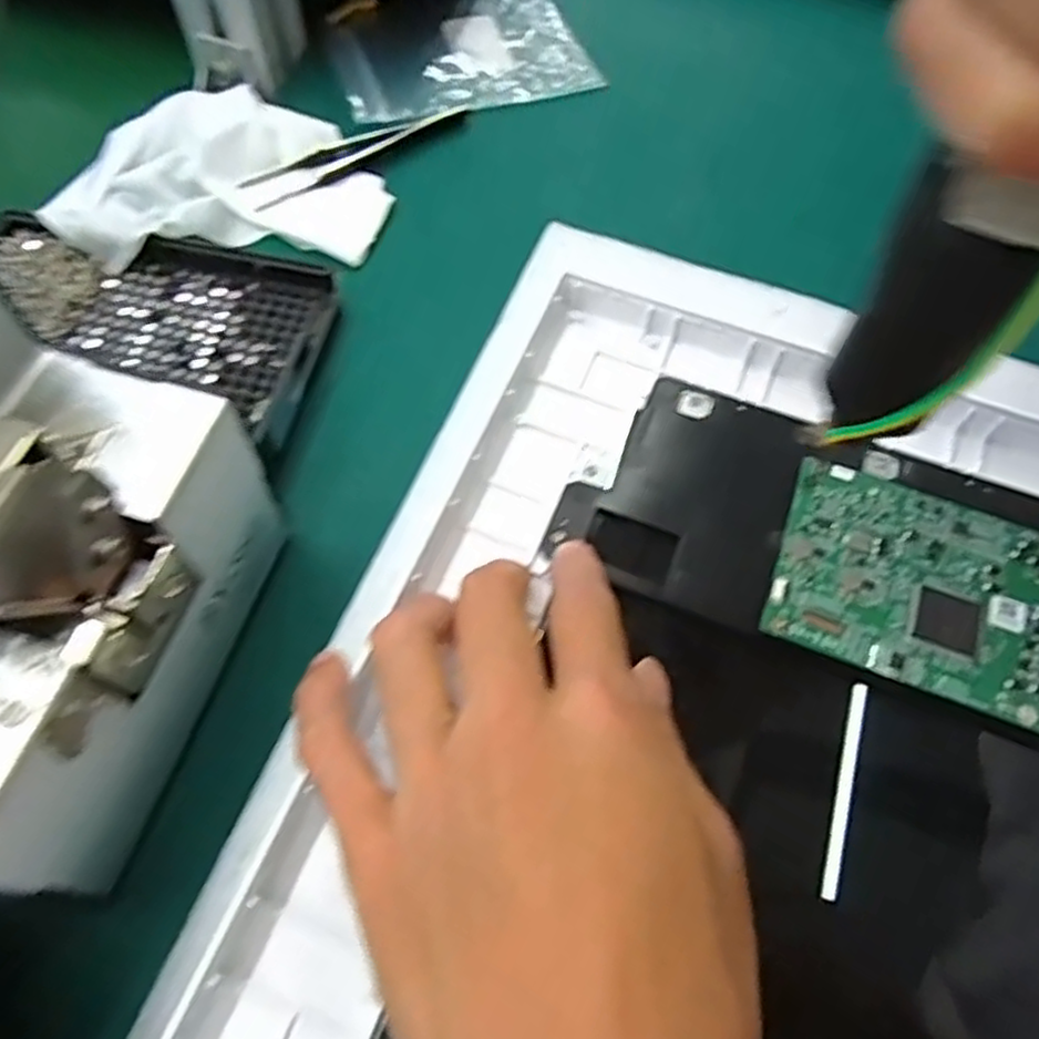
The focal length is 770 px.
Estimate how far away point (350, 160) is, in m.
0.357
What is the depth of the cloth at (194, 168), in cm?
33.8
